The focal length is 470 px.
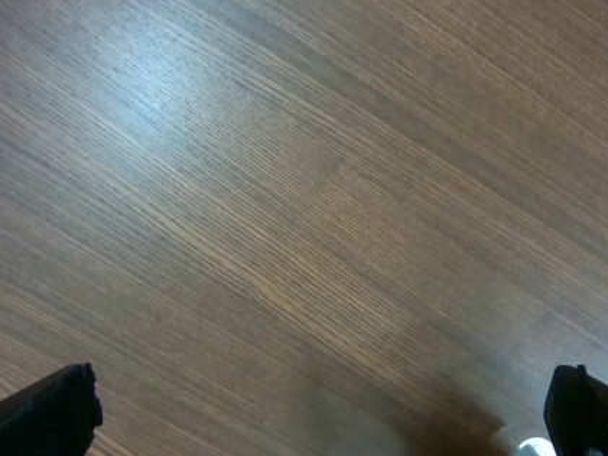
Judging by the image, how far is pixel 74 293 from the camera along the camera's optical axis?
285 millimetres

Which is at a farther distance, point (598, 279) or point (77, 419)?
point (598, 279)

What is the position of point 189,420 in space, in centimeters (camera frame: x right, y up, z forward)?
(-7.0, -11.8, 29.2)

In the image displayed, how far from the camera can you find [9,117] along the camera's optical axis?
0.915 ft

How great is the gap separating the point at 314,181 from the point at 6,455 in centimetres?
23.0

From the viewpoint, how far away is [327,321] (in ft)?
0.96

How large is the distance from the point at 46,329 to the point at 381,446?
218 millimetres

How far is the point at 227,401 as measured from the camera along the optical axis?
0.29 metres

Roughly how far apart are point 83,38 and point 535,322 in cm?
33.0

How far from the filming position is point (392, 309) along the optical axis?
0.963ft

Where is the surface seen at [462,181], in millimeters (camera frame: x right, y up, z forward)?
(100, 30, 292)

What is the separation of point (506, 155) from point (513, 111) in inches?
1.10

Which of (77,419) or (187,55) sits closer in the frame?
(77,419)

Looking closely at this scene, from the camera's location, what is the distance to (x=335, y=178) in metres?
0.29

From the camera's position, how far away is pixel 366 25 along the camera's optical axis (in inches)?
11.22

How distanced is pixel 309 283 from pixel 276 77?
0.418 ft

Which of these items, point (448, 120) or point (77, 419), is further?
point (448, 120)

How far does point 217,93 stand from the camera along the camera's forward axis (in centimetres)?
28.3

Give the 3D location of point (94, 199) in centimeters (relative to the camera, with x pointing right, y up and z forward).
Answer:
(-12.4, 1.7, 28.3)

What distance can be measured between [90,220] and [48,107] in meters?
0.07

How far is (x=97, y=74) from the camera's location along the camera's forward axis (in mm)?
280
